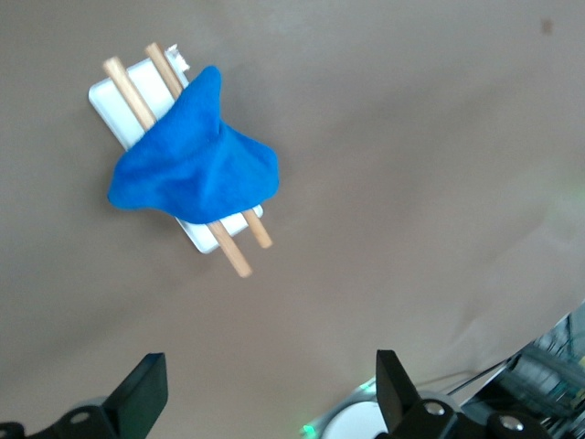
I'm trying to tell which is farther from the camera, the spot at pixel x=196, y=197 or the spot at pixel x=111, y=276.
The spot at pixel x=111, y=276.

I'm trying to tell which is farther from the camera, the spot at pixel x=77, y=303 or the spot at pixel x=439, y=418.
The spot at pixel x=77, y=303.

I'm trying to tell which is farther from the camera, the spot at pixel x=301, y=337 or the spot at pixel x=61, y=346.
The spot at pixel x=301, y=337.

What depth would a depth sensor at the camera report for the spot at pixel x=537, y=274?
Around 33.2 inches.

